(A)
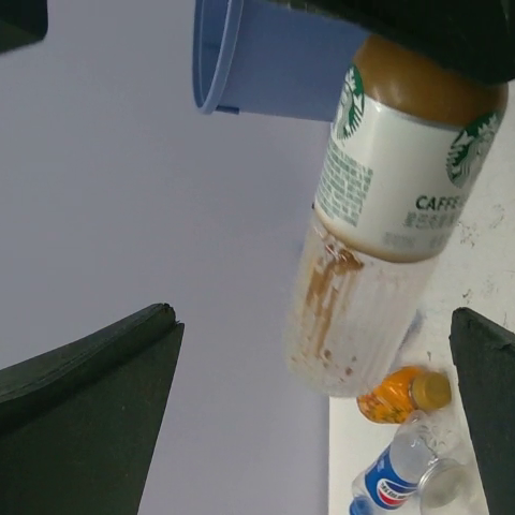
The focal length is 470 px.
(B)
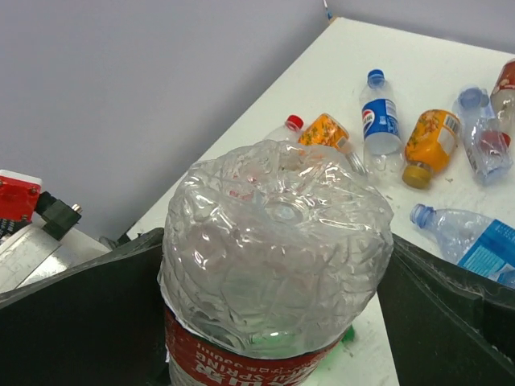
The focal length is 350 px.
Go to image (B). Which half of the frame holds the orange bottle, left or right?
right
